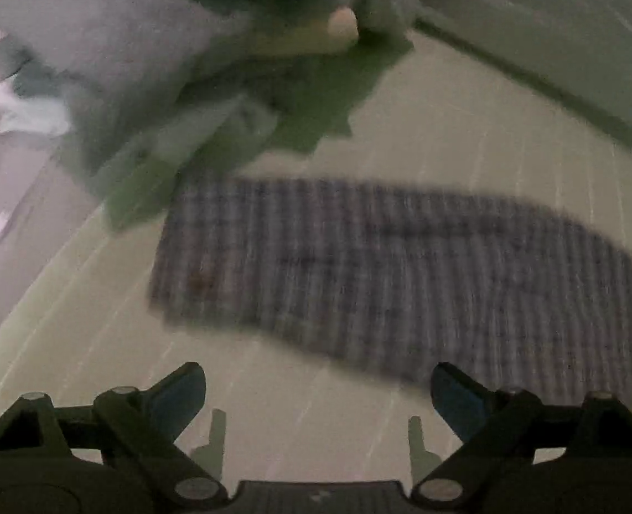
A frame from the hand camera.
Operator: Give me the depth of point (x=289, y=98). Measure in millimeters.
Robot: 279 mm.
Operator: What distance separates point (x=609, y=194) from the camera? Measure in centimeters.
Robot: 29.7 cm.
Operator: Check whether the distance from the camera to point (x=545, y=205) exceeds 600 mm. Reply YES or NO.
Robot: NO.
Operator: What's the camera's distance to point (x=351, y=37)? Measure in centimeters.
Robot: 23.3 cm.
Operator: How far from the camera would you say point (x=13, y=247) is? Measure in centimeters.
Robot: 21.0 cm.
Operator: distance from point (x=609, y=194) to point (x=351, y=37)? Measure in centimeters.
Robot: 26.2 cm.
